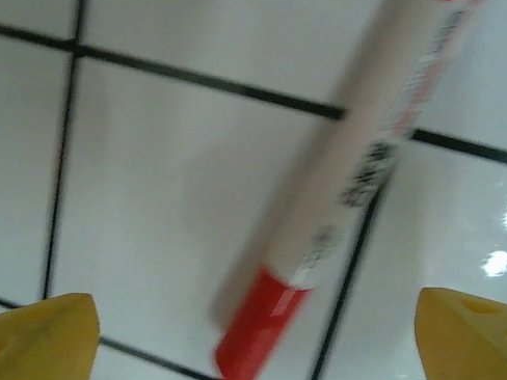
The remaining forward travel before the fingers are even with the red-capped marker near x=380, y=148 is 3.1cm.
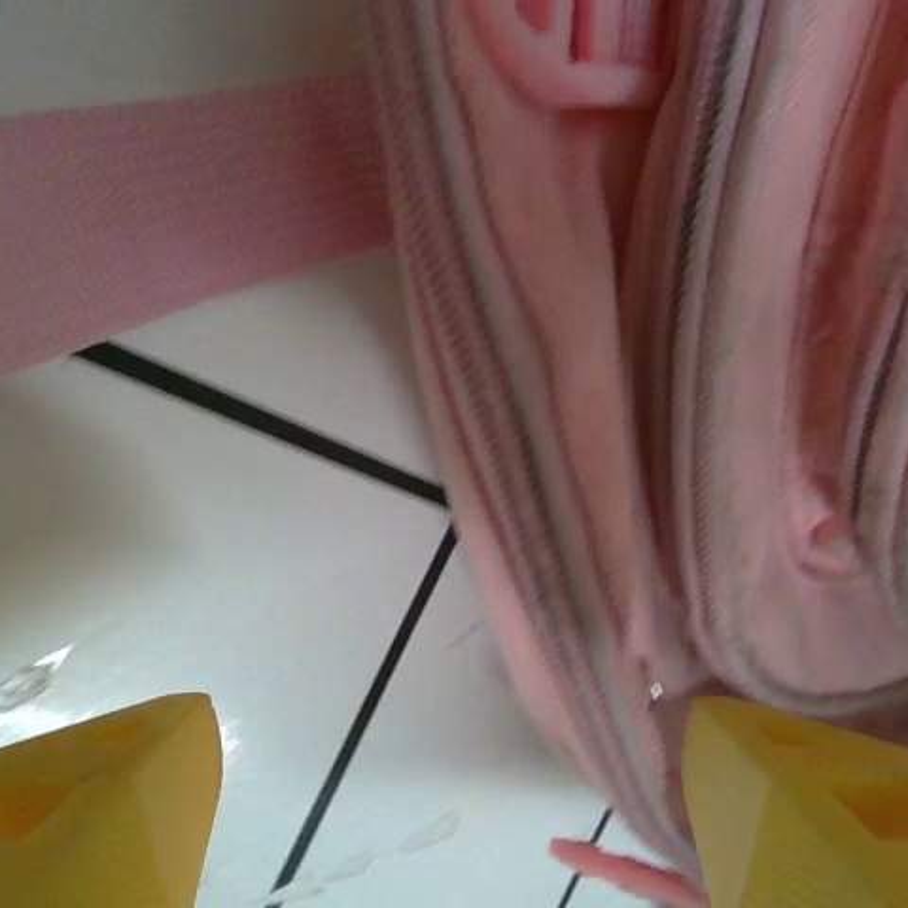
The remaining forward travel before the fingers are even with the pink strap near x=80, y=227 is 2.8cm.
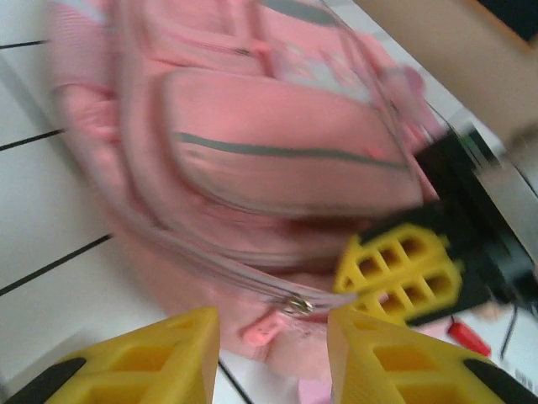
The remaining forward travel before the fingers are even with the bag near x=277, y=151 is 17.2cm.
